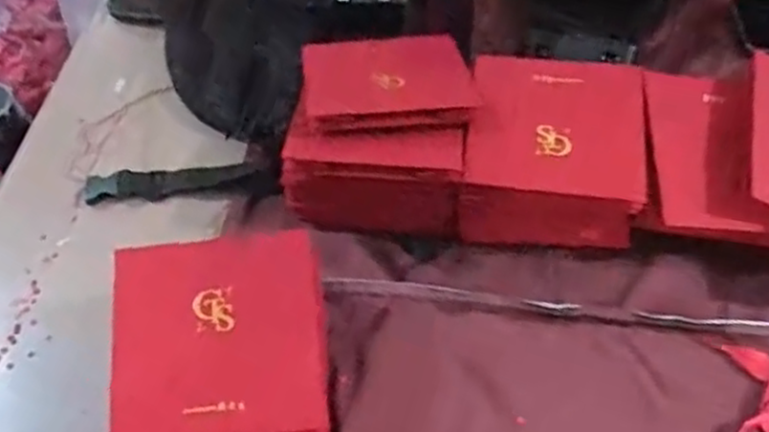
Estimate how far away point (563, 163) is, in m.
0.597
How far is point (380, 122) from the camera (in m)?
0.598
